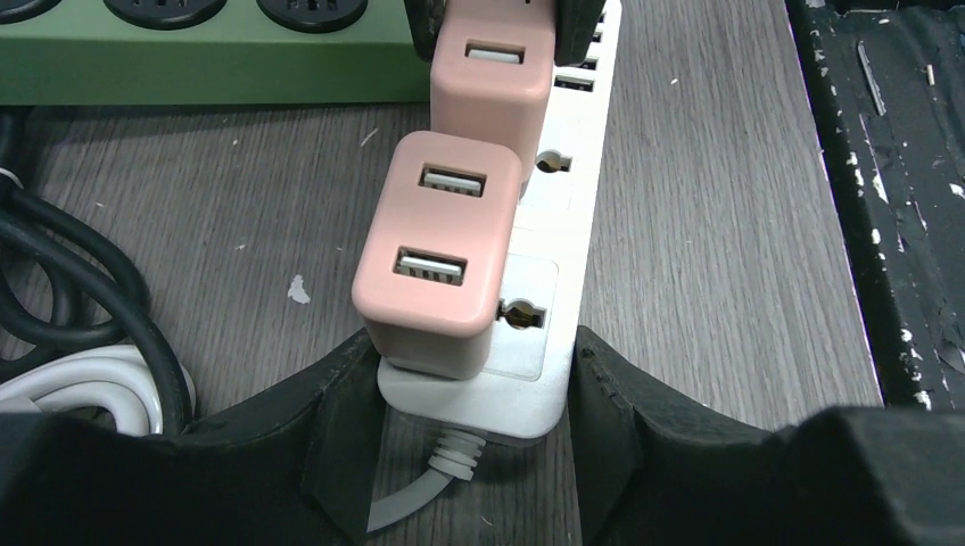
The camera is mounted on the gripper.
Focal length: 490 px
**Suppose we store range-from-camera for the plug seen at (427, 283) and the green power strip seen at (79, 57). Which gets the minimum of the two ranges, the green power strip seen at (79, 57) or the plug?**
the plug

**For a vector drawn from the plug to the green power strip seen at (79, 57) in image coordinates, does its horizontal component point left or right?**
left

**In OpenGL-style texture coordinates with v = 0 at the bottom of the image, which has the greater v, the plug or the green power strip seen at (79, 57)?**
the green power strip

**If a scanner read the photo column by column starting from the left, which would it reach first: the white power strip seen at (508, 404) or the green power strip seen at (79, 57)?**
the green power strip

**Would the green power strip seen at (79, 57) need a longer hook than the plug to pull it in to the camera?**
yes

